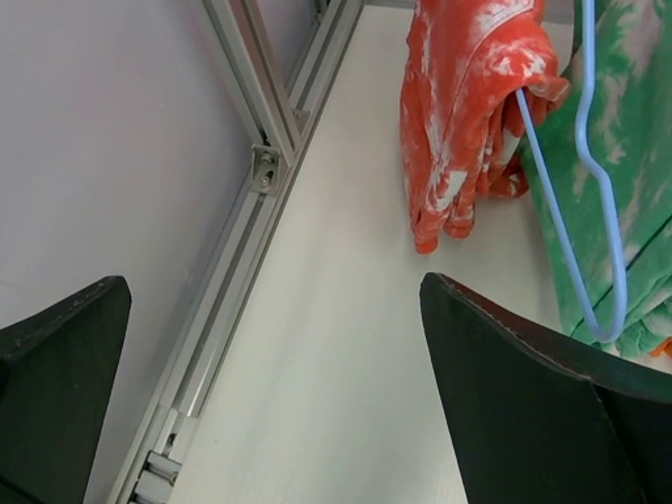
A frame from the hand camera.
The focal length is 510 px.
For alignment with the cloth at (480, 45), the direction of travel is right.
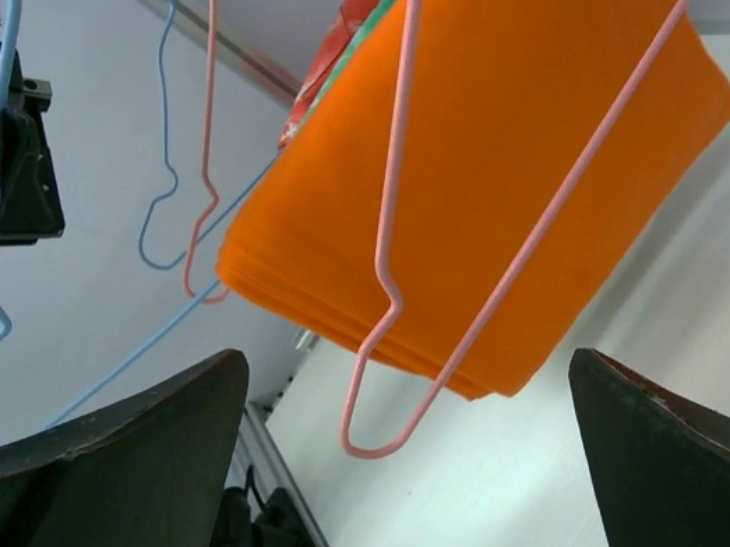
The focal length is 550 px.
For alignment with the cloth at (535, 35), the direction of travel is right.
